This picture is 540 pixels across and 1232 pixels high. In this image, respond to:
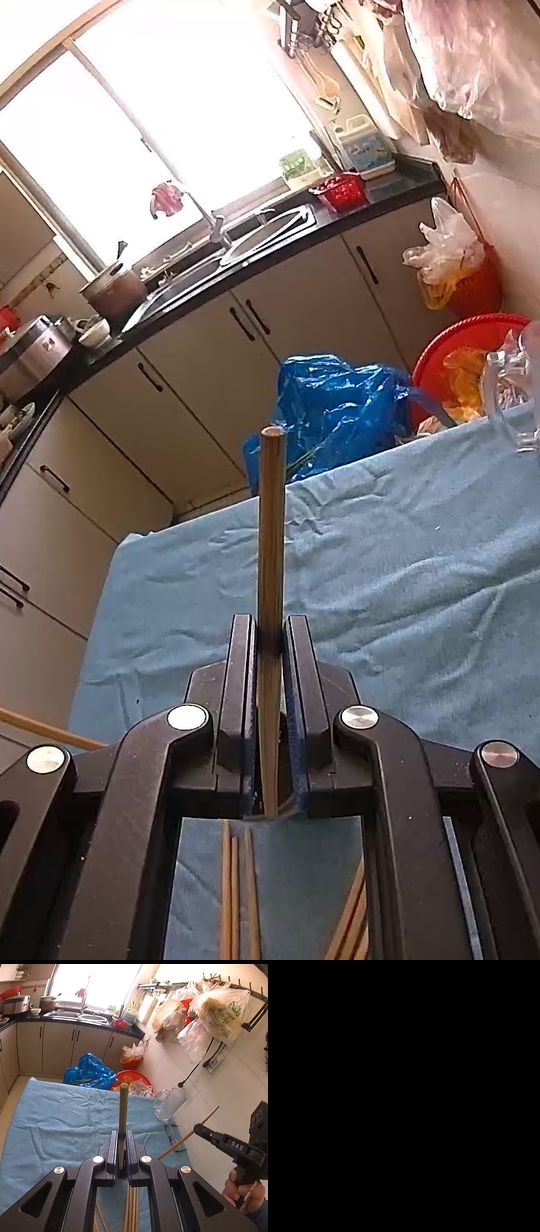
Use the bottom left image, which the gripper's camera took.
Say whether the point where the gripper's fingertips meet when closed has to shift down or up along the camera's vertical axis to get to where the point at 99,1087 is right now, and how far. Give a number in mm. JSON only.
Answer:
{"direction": "up", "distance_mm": 95}

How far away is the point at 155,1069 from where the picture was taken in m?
1.05

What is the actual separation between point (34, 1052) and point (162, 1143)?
151.3 centimetres

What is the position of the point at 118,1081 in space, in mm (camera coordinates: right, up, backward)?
(-101, 107, -810)

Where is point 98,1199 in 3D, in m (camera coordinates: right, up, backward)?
(-0.087, -0.273, -0.250)

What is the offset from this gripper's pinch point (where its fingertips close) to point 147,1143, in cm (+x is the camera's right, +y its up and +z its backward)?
(6.6, -13.1, -33.0)

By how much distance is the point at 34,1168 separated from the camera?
0.22m

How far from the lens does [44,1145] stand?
281mm

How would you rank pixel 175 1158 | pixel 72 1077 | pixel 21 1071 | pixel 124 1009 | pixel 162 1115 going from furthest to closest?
pixel 124 1009, pixel 21 1071, pixel 72 1077, pixel 162 1115, pixel 175 1158

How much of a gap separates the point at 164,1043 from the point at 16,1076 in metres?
1.69

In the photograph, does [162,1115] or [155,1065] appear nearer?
[162,1115]

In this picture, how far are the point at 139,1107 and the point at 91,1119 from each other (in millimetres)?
235

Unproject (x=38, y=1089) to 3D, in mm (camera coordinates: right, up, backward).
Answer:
(-372, 38, -396)

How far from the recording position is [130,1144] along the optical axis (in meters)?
0.10

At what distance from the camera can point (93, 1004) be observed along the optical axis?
132.7cm

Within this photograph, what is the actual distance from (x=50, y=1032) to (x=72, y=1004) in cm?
68.4

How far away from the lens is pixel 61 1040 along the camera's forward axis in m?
1.06

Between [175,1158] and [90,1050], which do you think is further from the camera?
[90,1050]

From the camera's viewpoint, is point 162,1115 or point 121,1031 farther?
point 121,1031

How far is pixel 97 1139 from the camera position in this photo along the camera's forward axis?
0.38 meters

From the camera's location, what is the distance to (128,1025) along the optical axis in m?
1.50

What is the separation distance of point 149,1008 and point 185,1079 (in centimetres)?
96.4

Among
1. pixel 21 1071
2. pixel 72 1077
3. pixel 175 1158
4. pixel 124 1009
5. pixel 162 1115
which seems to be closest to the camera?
pixel 175 1158

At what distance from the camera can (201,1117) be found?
2.000 ft

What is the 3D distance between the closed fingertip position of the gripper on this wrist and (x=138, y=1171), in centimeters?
6.1

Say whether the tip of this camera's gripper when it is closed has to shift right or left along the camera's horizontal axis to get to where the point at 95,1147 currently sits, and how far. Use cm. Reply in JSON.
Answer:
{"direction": "left", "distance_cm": 10.5}

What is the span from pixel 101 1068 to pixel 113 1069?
75.4cm
